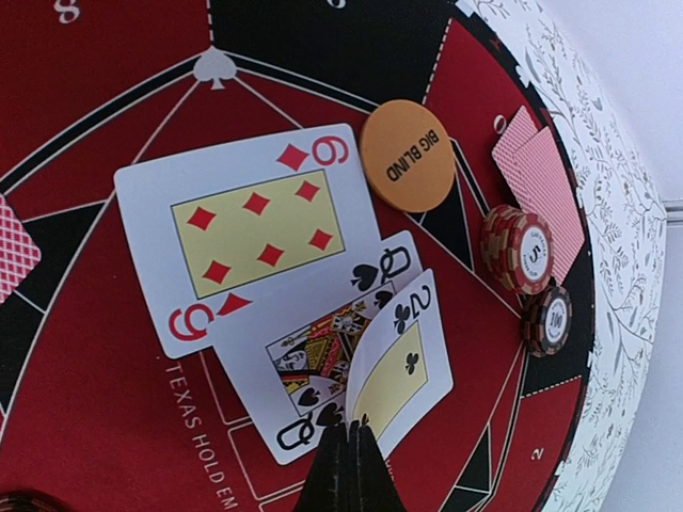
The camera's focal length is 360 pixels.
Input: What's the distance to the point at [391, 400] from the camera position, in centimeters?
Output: roughly 13.9 cm
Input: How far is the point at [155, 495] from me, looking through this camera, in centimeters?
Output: roughly 9.9 cm
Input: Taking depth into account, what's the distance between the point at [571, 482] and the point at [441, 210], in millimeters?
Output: roughly 302 mm
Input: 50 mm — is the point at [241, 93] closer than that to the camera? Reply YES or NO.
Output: NO
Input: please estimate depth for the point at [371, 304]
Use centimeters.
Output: roughly 14.0 cm
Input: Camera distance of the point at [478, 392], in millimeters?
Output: roughly 170 mm
